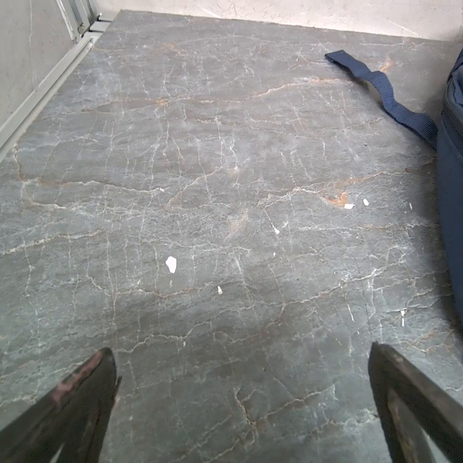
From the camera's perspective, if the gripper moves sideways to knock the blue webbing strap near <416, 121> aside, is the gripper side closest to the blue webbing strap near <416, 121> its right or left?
Right.
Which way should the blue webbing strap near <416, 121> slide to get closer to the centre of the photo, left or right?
Left.
